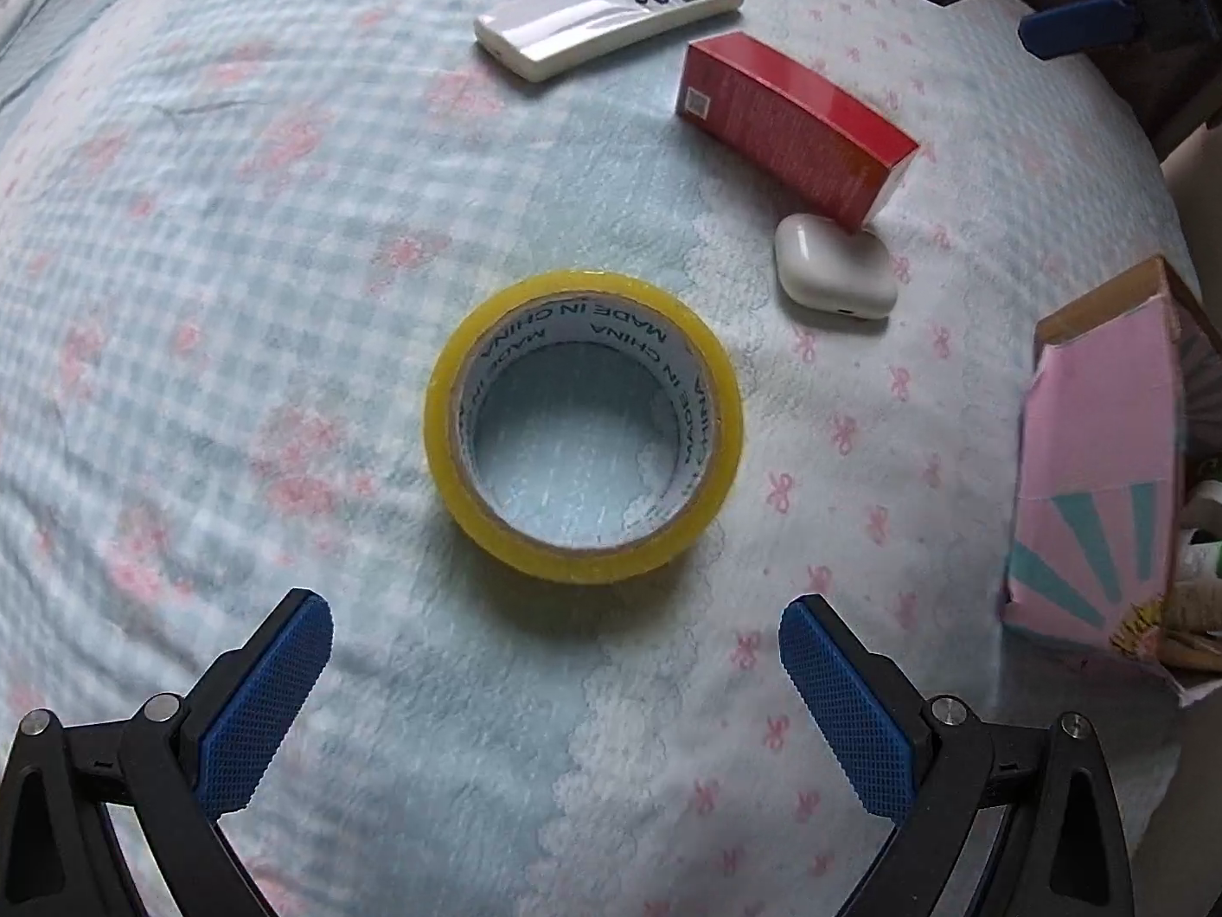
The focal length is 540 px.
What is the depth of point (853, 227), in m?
0.186
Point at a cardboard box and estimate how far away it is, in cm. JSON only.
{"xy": [771, 108], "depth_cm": 17.3}
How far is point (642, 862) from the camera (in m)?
0.156
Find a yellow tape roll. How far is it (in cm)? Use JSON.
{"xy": [636, 319], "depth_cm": 16.7}
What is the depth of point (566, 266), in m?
0.198
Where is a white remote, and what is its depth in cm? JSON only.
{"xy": [540, 34], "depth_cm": 19.9}
